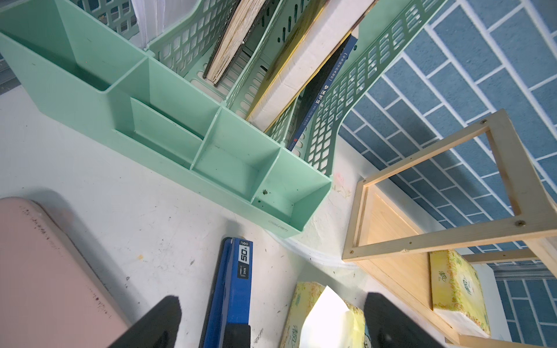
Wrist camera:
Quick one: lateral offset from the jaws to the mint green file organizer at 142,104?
13.4 cm left
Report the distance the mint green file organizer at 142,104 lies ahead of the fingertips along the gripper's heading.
about 15.2 cm
